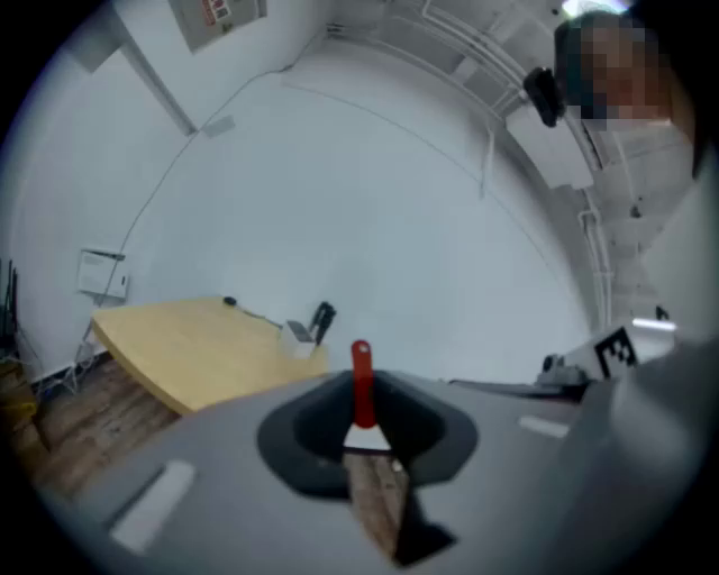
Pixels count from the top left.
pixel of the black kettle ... no black kettle in this image
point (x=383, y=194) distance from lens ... 87.3 cm
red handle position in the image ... (x=361, y=380)
